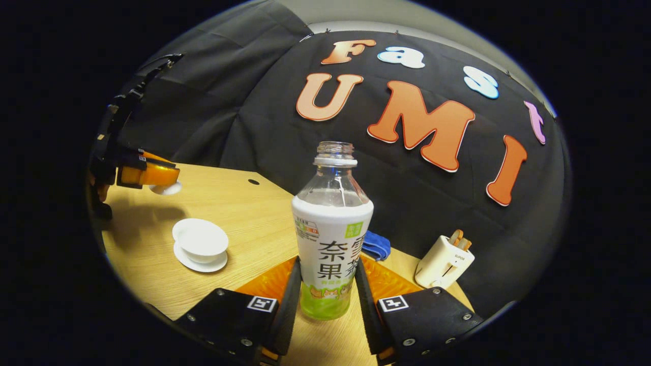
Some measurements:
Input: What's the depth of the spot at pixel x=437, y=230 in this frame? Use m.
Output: 0.452m
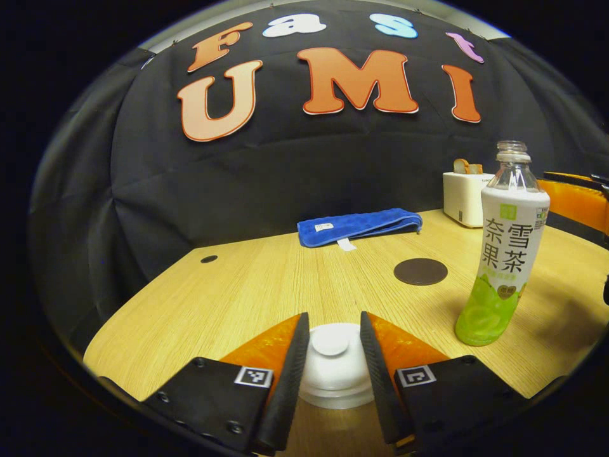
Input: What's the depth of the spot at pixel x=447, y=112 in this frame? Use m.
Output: 0.457m
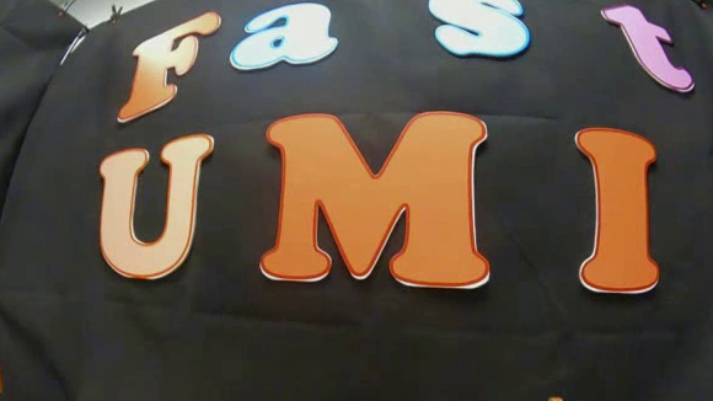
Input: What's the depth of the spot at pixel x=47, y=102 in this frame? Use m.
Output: 0.902m
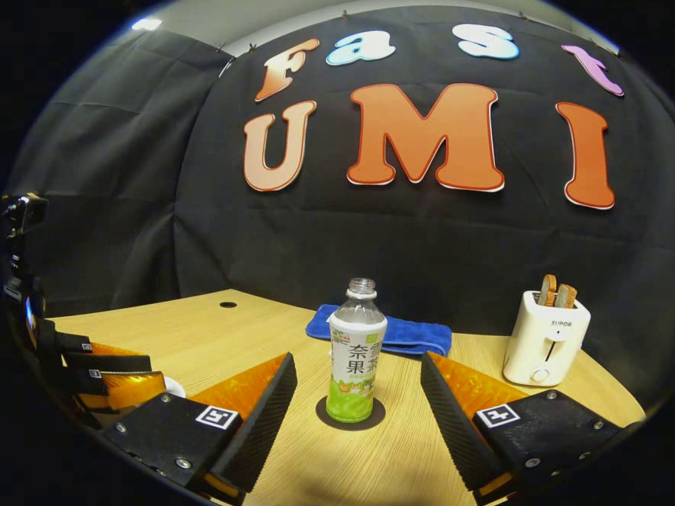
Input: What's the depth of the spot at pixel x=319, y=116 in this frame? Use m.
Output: 0.573m
